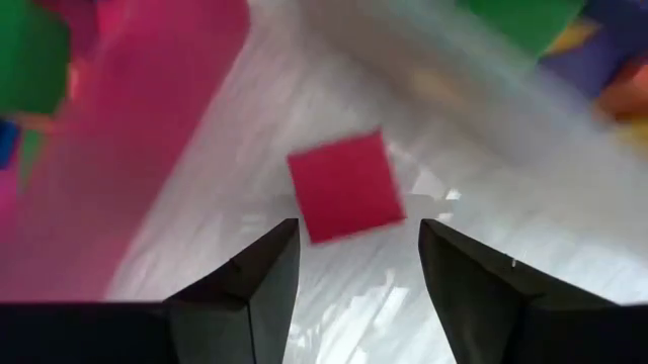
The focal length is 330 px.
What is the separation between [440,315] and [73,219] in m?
0.106

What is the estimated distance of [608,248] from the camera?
130 mm

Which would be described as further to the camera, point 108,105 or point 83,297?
point 83,297

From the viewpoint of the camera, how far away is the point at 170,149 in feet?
0.402

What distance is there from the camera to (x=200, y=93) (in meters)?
0.121

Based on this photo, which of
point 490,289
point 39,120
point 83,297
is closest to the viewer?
point 490,289

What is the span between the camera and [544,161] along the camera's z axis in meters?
0.130

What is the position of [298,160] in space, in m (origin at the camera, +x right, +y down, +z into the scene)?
(-0.008, -0.008, 0.116)

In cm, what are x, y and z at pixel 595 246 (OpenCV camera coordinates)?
(10.8, 2.5, 13.0)

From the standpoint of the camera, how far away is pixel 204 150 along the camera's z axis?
135 millimetres

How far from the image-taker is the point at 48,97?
10.2 centimetres

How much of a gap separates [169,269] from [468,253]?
114mm

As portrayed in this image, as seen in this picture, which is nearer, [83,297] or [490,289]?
[490,289]

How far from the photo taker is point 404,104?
132 mm

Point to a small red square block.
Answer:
(345, 187)

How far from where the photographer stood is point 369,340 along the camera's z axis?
134 mm

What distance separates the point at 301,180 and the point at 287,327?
47 millimetres

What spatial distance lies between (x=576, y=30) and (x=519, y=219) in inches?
2.71
